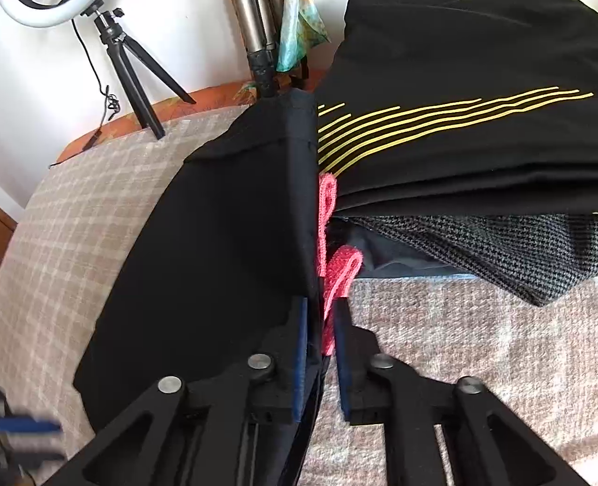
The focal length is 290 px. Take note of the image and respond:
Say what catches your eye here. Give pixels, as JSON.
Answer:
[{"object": "pink drawstring", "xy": [343, 269]}]

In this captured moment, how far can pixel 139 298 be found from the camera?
173mm

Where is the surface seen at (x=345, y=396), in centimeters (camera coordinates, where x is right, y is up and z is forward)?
(1.1, -3.9, 6.6)

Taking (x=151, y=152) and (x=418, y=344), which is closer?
(x=418, y=344)

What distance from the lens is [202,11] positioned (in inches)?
11.10

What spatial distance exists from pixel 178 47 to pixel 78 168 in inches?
11.15

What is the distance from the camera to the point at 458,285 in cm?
14.0

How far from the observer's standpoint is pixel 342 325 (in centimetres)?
9.4

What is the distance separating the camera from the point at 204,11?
281mm

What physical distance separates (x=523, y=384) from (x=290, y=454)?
116 mm

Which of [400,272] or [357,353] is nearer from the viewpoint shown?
[357,353]

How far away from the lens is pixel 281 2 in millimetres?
226

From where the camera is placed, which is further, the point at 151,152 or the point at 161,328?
the point at 151,152

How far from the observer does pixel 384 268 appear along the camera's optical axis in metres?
0.156

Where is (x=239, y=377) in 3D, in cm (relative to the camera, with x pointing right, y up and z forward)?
(-1.6, -3.5, 6.9)

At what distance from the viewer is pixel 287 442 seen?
93 millimetres

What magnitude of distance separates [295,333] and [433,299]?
89mm

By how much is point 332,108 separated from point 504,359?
17.2 cm
